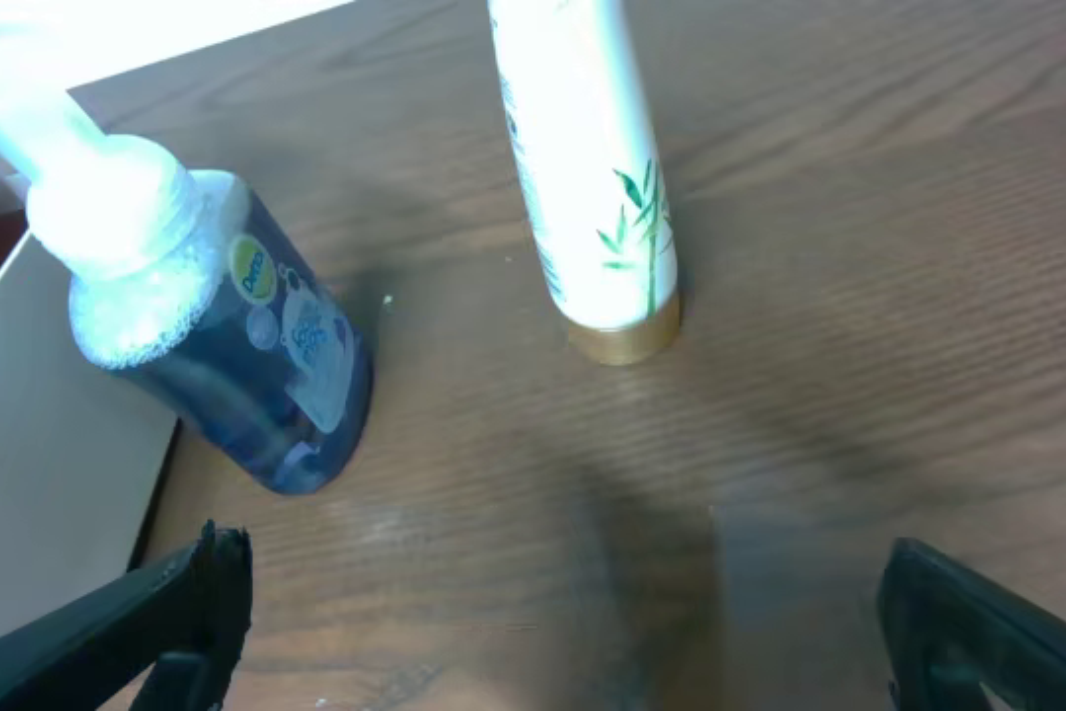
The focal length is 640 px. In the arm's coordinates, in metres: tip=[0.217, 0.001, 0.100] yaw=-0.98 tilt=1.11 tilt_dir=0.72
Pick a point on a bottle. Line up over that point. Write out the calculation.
Bottle: at (579, 127)
Spot straight below the gripper: below the picture
Error right in the picture ≈ 0.002 m
Error up in the picture ≈ 0.124 m
Picture right, in the arm's axes = (cos(yaw), sin(yaw)) = (cos(-0.98), sin(-0.98)) = (0.557, -0.830)
Picture up, in the arm's axes = (-sin(yaw), cos(yaw)) = (0.830, 0.557)
Move = error right · picture right + error up · picture up = 0.002 · (0.557, -0.830) + 0.124 · (0.830, 0.557) = (0.104, 0.067) m
Goal = tip + move = (0.217, 0.001) + (0.104, 0.067) = (0.321, 0.068) m
Distance to move = √(0.104² + 0.067²) = 0.124 m
Lined up already (within 0.02 m)? 0.124 ≥ 0.02, so no
